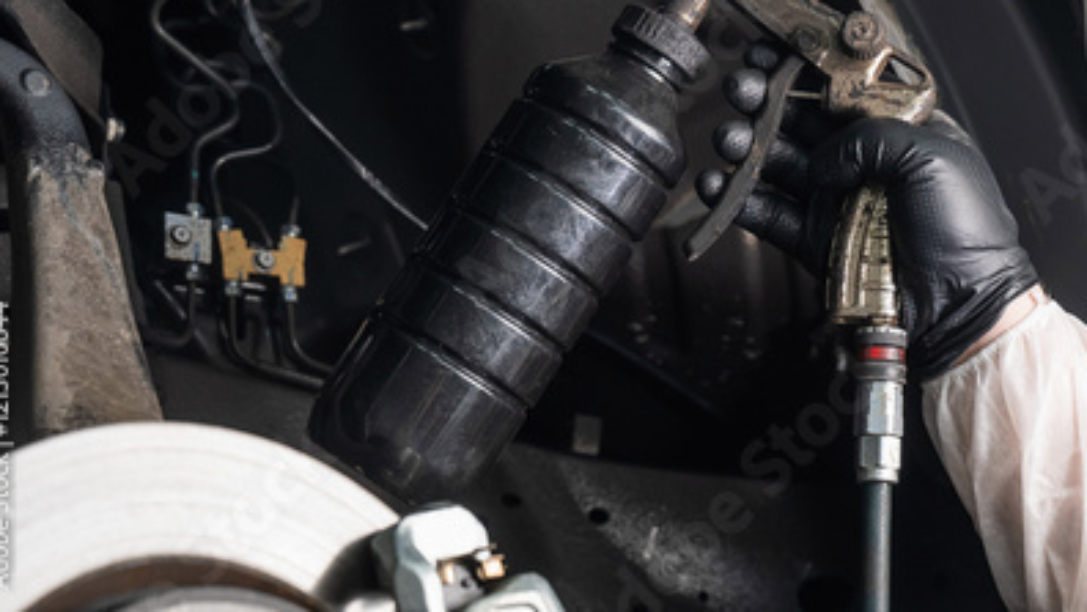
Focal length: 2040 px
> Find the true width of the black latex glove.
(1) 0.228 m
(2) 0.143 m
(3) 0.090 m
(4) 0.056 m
(3)
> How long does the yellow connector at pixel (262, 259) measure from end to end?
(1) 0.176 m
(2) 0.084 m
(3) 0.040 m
(3)
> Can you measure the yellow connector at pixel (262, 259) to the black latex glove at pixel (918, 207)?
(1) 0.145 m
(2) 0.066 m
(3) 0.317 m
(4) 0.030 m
(3)
